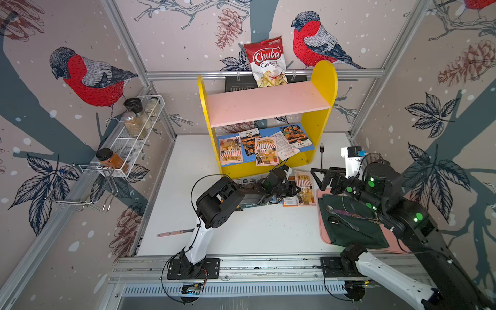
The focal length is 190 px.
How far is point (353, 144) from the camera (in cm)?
122.5
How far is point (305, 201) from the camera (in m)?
0.91
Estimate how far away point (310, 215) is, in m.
0.89
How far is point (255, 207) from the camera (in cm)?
91.1
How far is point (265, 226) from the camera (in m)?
0.86
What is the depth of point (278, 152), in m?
0.95
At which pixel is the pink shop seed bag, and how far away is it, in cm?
(266, 154), 94.1 cm
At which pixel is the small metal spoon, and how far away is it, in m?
(332, 211), 0.883 m
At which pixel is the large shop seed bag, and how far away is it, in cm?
(231, 148), 96.3 cm
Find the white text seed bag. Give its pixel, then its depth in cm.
(285, 151), 94.7 cm
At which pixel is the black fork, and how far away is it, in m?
(322, 146), 1.157 m
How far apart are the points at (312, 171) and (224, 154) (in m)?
0.48
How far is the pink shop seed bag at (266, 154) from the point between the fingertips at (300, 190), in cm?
23.8
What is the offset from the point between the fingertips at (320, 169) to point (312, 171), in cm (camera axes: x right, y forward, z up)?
-3.9, -3.5, -0.3
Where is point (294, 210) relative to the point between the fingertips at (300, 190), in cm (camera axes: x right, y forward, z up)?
-3.1, -0.5, -9.6
